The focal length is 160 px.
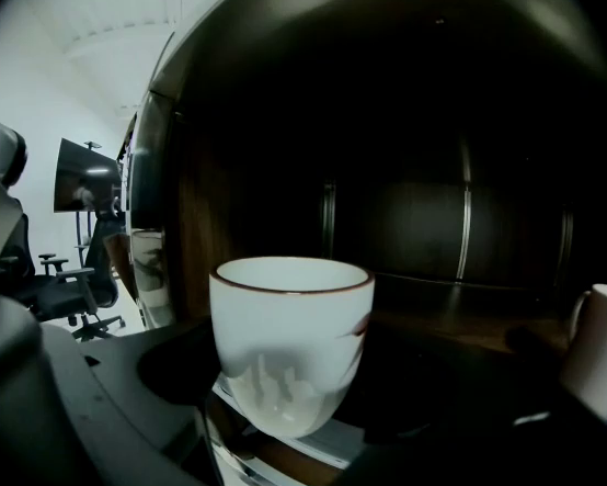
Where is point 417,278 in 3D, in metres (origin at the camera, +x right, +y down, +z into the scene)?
(0.292, 0.090, 0.374)

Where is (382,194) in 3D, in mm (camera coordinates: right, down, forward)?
(208, -124, 400)

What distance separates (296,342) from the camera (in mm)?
47

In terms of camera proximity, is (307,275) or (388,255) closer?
(307,275)

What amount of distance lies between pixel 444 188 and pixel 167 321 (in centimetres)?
55.6

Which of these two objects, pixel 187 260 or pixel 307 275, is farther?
pixel 187 260

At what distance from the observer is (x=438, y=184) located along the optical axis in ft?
1.085

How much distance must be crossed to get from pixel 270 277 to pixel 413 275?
0.420 m

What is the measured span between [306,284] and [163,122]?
0.567ft

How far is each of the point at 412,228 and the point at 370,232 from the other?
107 millimetres

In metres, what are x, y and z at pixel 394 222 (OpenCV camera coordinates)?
(0.235, -0.052, 0.396)

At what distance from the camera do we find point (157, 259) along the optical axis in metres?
0.112

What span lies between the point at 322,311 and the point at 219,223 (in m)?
0.161

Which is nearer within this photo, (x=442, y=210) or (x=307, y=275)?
(x=307, y=275)

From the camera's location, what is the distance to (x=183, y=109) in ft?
0.326

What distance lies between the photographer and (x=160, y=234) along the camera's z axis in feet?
0.367

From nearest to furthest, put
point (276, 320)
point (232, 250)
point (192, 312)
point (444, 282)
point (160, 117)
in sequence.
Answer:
point (276, 320) → point (160, 117) → point (192, 312) → point (232, 250) → point (444, 282)

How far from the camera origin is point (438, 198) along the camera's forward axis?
33.7 centimetres

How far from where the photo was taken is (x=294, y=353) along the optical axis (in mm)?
48

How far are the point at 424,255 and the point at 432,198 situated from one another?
0.467ft

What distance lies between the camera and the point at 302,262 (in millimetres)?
100

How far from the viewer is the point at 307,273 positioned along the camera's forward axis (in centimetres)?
9.8

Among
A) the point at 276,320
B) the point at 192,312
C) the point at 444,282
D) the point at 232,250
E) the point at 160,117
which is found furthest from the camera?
the point at 444,282
